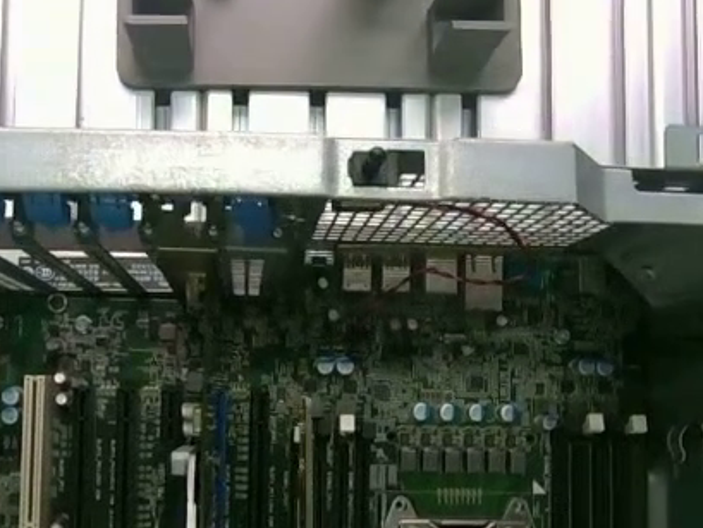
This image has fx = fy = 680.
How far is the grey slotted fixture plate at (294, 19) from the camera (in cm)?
34.3
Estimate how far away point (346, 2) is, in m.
0.35
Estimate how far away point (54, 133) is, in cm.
17.3
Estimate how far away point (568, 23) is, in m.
0.36
